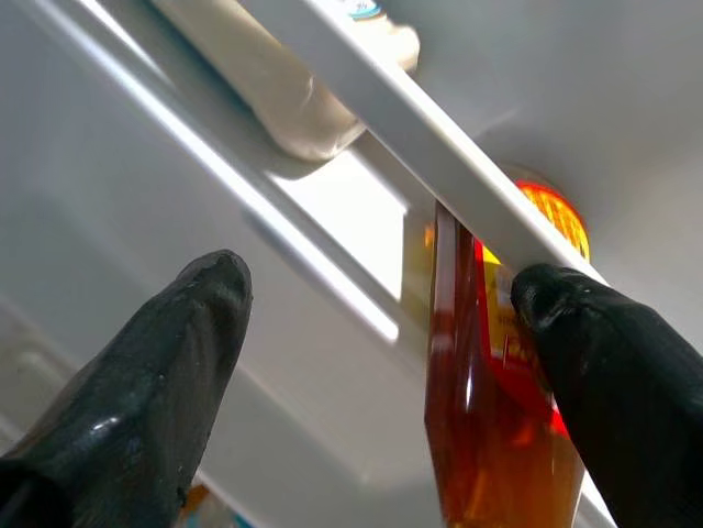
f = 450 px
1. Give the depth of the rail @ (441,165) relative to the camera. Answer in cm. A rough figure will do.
Maybe 9 cm.
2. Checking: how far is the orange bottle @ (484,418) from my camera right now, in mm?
About 97 mm from the camera.
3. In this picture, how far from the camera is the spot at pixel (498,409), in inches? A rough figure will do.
I'd say 4 in.
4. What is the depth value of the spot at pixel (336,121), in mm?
Roughly 112 mm.
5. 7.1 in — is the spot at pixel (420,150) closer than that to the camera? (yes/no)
Yes.
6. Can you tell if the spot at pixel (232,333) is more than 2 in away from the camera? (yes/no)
Yes.
